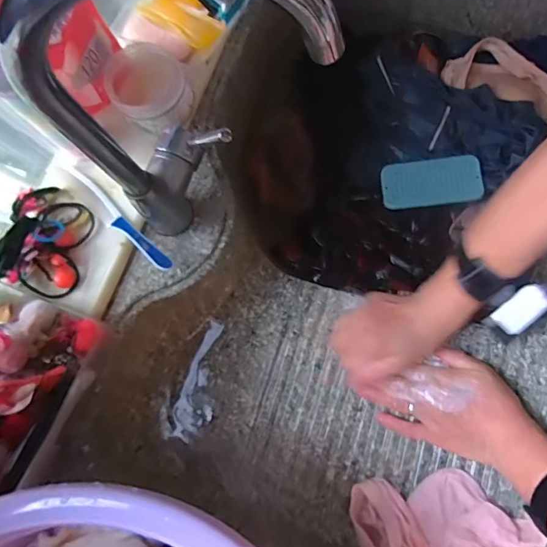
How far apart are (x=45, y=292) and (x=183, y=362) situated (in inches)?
7.22

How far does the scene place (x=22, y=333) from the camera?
0.445 metres

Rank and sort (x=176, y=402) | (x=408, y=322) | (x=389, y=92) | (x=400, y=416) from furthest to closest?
(x=389, y=92), (x=176, y=402), (x=400, y=416), (x=408, y=322)

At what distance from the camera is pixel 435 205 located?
61.4 cm

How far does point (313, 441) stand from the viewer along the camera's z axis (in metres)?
0.532

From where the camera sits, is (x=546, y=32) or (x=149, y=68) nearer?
(x=149, y=68)

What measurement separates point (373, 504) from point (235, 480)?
0.531 feet

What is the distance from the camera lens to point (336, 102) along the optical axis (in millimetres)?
681

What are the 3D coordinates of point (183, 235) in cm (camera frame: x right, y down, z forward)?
(-10.1, -4.5, 52.0)

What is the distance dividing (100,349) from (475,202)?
50.4cm

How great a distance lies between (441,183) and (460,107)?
12.0 centimetres

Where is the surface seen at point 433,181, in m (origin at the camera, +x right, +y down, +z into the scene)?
(0.230, -0.132, 0.616)

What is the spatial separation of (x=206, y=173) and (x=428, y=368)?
1.104 ft

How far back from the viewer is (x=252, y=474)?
54.6 cm

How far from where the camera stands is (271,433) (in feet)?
1.817

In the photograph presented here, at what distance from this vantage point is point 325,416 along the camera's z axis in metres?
0.534

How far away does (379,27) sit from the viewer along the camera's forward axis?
0.718 m

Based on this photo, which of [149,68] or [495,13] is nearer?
[149,68]

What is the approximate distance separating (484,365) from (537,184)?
0.216 m

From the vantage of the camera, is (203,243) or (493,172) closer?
(203,243)

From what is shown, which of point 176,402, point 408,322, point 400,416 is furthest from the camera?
point 176,402

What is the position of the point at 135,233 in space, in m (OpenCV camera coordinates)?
(-0.149, -0.045, 0.506)

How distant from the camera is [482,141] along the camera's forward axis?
0.602m
